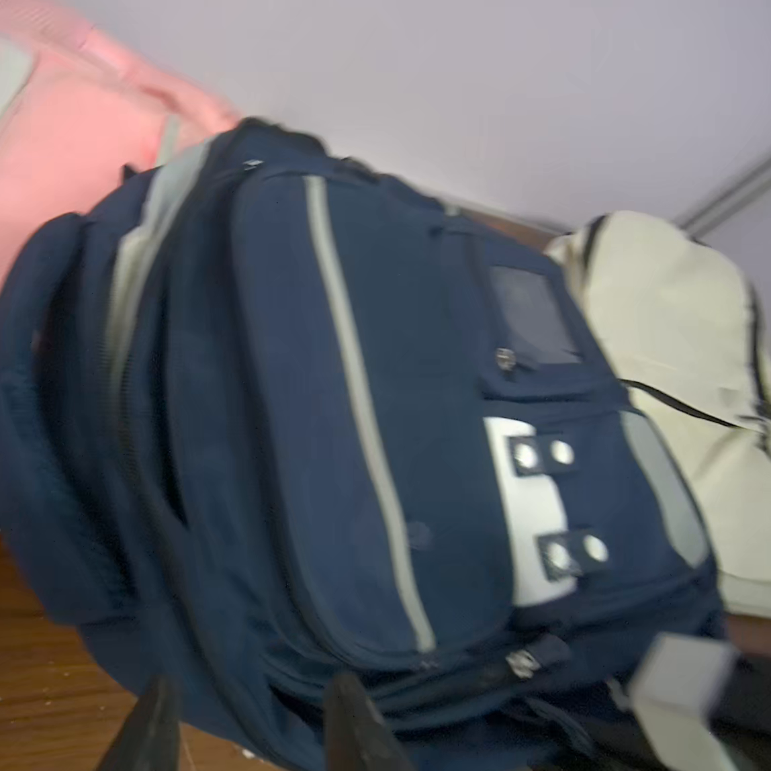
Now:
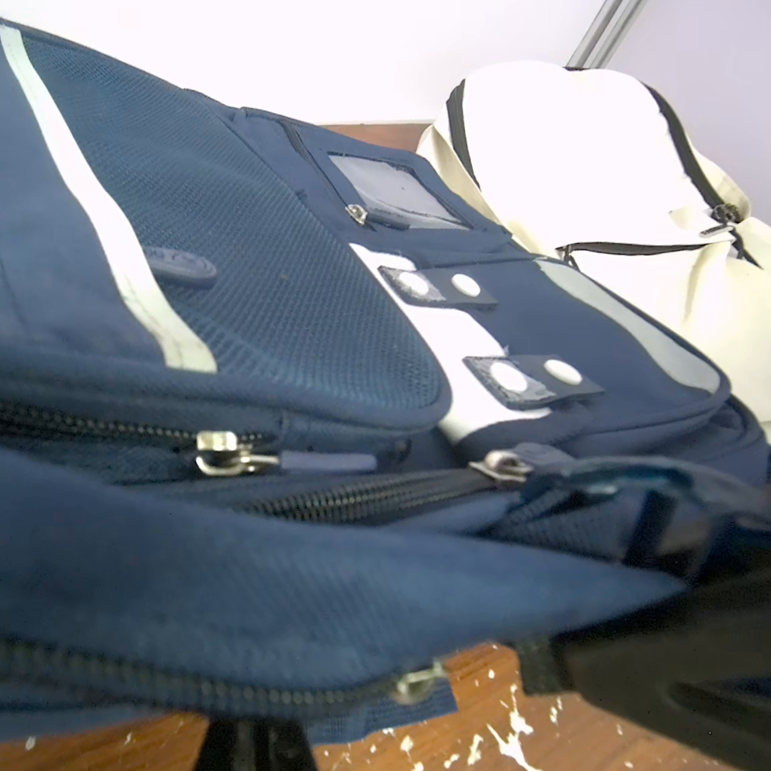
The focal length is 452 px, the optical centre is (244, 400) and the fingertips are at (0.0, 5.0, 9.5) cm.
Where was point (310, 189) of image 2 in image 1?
[475, 328]
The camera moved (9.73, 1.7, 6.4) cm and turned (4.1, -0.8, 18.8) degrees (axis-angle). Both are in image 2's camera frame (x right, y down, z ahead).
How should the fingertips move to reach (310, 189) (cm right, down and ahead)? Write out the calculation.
Match in image 1: (475, 328)
Lens distortion: small
Without the rotation = (475, 328) rotated by (-4.1, 0.8, -18.8) degrees = (449, 289)
Disparity in x = 449 - 310 = 139 px
Pixels from centre = 449 - 244 = 205 px
Depth = (focal length * move right - pixels from centre * move ahead) / disparity = (452 * 9.73 - 205 * 6.4) / 139 = (4397.96 - 1312) / 139 = 3085.96 / 139 = 22.2 cm
Right of the camera: about 3.3 cm
Down from the camera: about -9.7 cm
Offset = (right, down, depth) - fingertips = (3.3, -9.7, 22.2) - (0.0, 5.0, 9.5) = (3.3, -14.7, 12.7) cm
Between the fingers? no
